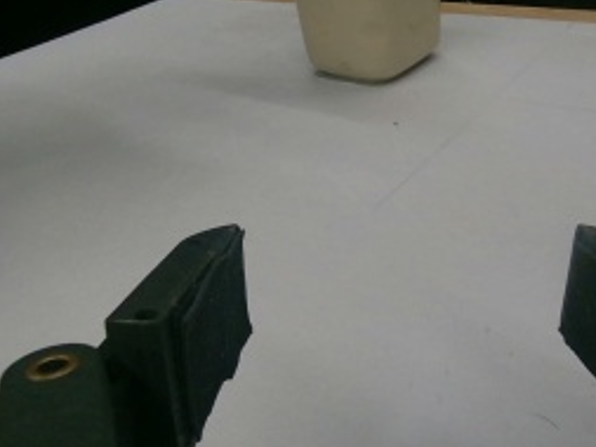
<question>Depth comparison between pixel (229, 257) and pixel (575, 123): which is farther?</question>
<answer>Pixel (575, 123) is farther.</answer>
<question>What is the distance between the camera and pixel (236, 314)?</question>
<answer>Looks like 9.5 centimetres.</answer>
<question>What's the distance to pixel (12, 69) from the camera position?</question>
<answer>The camera is 52.7 centimetres from pixel (12, 69).</answer>
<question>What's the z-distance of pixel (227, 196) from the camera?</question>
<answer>That's 27.1 centimetres.</answer>
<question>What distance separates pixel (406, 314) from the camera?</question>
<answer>Estimated at 18.1 centimetres.</answer>
